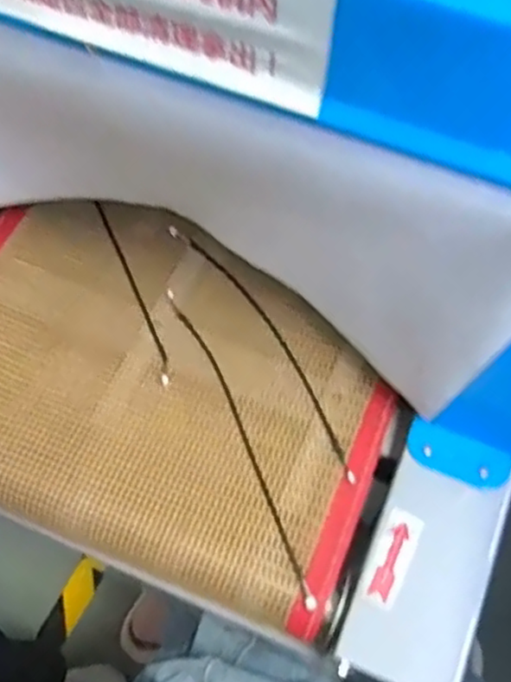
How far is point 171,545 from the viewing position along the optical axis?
50.8cm

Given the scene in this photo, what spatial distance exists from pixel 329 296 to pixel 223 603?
9.71 inches

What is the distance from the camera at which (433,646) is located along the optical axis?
0.45 metres

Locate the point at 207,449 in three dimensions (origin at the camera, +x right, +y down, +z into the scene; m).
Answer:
(-0.038, 0.086, 0.528)

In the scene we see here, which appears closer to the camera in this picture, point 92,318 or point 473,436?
point 473,436

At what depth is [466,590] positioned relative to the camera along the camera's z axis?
1.524ft

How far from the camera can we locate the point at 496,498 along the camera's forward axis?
500 millimetres

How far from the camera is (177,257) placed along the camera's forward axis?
1.991ft

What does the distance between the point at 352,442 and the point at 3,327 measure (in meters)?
0.30

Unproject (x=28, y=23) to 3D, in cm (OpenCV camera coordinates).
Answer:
(-11.1, -15.5, 33.8)

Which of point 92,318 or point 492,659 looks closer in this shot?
point 92,318

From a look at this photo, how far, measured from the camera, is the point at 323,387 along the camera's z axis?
0.56 metres

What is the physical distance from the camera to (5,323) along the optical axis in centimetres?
57.1

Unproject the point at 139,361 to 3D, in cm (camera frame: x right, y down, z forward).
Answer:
(-9.6, 1.7, 55.8)

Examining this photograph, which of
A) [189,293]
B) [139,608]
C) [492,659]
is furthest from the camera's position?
[492,659]

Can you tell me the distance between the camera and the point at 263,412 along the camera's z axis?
0.54 m

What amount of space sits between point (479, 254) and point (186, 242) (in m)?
0.31

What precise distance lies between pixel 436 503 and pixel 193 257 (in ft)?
0.96

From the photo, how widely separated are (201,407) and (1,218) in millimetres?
254

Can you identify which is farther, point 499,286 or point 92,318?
point 92,318

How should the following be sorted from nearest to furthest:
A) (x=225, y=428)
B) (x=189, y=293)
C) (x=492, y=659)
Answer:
(x=225, y=428) < (x=189, y=293) < (x=492, y=659)

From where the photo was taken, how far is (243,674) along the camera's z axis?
0.55 m

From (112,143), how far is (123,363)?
6.81 inches
